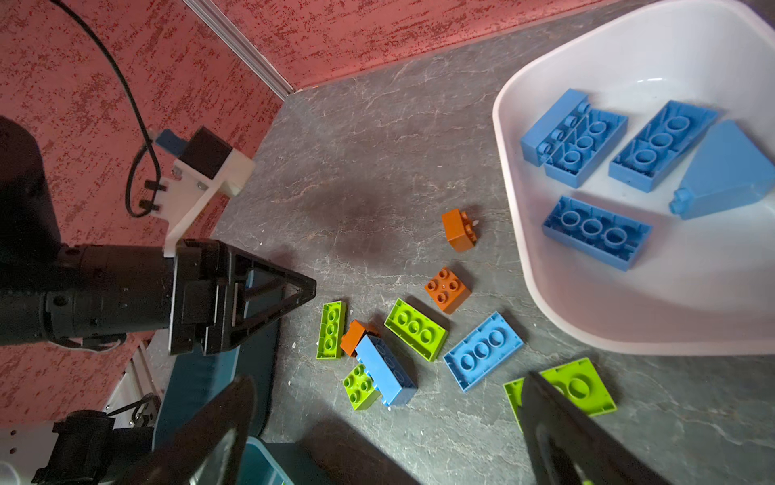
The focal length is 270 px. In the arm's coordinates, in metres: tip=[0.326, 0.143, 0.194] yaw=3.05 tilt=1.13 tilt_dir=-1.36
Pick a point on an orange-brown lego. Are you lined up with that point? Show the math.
Orange-brown lego: pixel (445, 288)
Going straight down, the gripper lands at: (500, 408)
Offset right in the image ≈ -0.025 m
Offset up in the image ≈ 0.095 m
Image right, in the arm's axes = (cos(yaw), sin(yaw)) = (cos(3.05), sin(3.05)) = (-0.996, 0.091)
Image up, in the arm's axes = (-sin(yaw), cos(yaw)) = (-0.091, -0.996)
Move = offset right × image right + offset up × image up = -0.025 × (-0.996, 0.091) + 0.095 × (-0.091, -0.996) = (0.016, -0.097) m
New position = tip + move = (0.326, 0.143) + (0.016, -0.097) = (0.342, 0.046) m
Distance to move = √(0.016² + (-0.097)²) = 0.098 m
Lined up (within 0.02 m)? 0.098 ≥ 0.02, so no
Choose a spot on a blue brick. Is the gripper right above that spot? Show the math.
Blue brick: pixel (488, 346)
Going straight down, the gripper lands at: (500, 408)
Offset right in the image ≈ 0.002 m
Offset up in the image ≈ 0.043 m
Image right, in the arm's axes = (cos(yaw), sin(yaw)) = (cos(3.05), sin(3.05)) = (-0.996, 0.091)
Image up, in the arm's axes = (-sin(yaw), cos(yaw)) = (-0.091, -0.996)
Move = offset right × image right + offset up × image up = 0.002 × (-0.996, 0.091) + 0.043 × (-0.091, -0.996) = (-0.006, -0.043) m
New position = tip + move = (0.326, 0.143) + (-0.006, -0.043) = (0.320, 0.100) m
Distance to move = √((-0.006)² + (-0.043)²) = 0.043 m
Lined up (within 0.02 m)? 0.043 ≥ 0.02, so no
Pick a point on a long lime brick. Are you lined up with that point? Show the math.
Long lime brick: pixel (415, 329)
Going straight down, the gripper lands at: (500, 408)
Offset right in the image ≈ -0.067 m
Offset up in the image ≈ 0.068 m
Image right, in the arm's axes = (cos(yaw), sin(yaw)) = (cos(3.05), sin(3.05)) = (-0.996, 0.091)
Image up, in the arm's axes = (-sin(yaw), cos(yaw)) = (-0.091, -0.996)
Move = offset right × image right + offset up × image up = -0.067 × (-0.996, 0.091) + 0.068 × (-0.091, -0.996) = (0.061, -0.074) m
New position = tip + move = (0.326, 0.143) + (0.061, -0.074) = (0.387, 0.069) m
Distance to move = √(0.061² + (-0.074)²) = 0.096 m
Lined up (within 0.02 m)? 0.096 ≥ 0.02, so no
